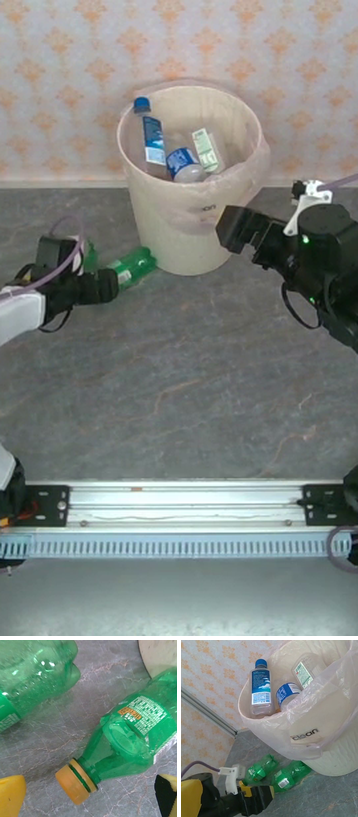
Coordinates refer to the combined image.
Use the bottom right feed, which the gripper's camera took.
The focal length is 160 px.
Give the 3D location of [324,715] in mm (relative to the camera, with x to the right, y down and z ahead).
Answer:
(82, -20, 229)

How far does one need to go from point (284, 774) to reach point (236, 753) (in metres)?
0.391

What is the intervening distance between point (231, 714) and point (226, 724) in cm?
9.7

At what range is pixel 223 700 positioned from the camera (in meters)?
0.771

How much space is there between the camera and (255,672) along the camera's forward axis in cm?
35.8

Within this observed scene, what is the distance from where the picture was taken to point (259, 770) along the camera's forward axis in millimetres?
560

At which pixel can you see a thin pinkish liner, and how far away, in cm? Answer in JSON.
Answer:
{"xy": [328, 693], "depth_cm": 19.4}

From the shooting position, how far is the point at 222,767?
44.3 centimetres

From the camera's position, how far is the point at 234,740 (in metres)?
0.884

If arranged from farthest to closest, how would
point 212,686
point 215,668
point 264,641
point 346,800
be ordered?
1. point 212,686
2. point 215,668
3. point 264,641
4. point 346,800

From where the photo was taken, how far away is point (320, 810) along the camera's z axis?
40.3 centimetres

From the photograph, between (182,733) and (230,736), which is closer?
(182,733)

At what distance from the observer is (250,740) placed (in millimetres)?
794

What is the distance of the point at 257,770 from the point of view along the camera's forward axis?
560mm

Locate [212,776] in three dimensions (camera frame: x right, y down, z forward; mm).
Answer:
(-129, 110, 368)

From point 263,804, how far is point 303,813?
122 millimetres

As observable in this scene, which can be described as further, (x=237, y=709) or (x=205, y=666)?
(x=237, y=709)

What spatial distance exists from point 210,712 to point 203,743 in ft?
0.552
